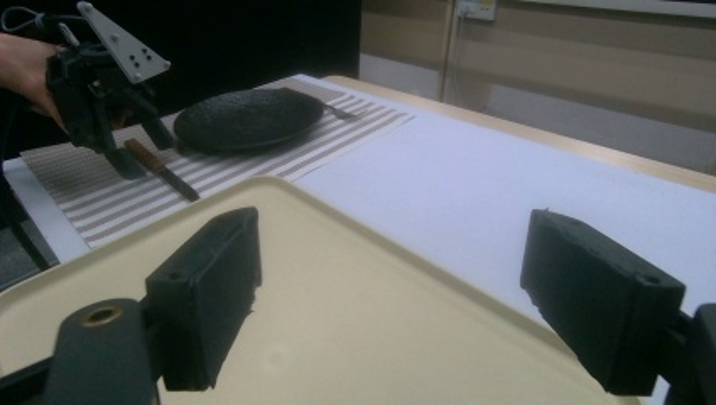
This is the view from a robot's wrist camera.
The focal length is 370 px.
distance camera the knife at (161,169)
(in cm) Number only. 43.5
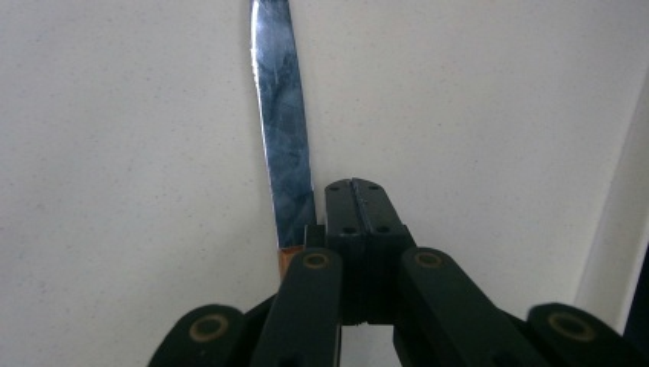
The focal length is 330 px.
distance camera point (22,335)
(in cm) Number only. 9.3
